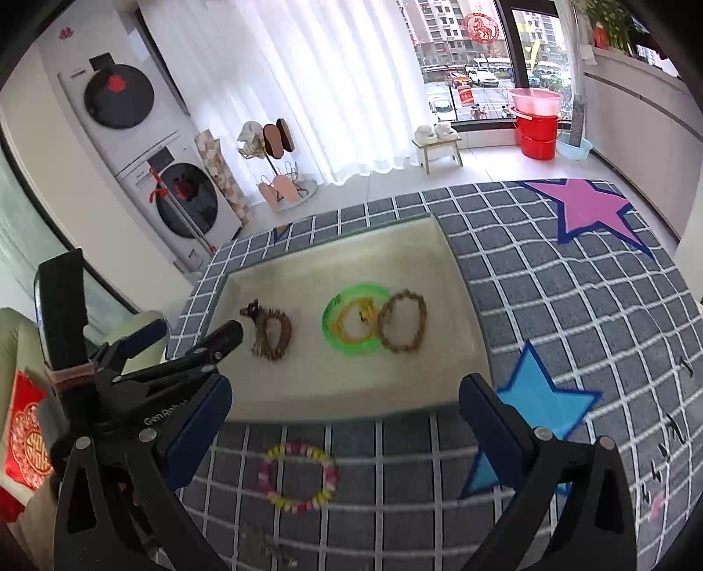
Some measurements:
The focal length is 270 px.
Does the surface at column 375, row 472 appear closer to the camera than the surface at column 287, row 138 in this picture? yes
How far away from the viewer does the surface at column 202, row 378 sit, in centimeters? 12.7 centimetres
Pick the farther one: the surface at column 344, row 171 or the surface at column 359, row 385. the surface at column 344, row 171
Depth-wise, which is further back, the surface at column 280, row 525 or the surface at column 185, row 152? the surface at column 185, row 152
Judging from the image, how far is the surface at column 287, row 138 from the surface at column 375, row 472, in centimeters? 181.1 centimetres
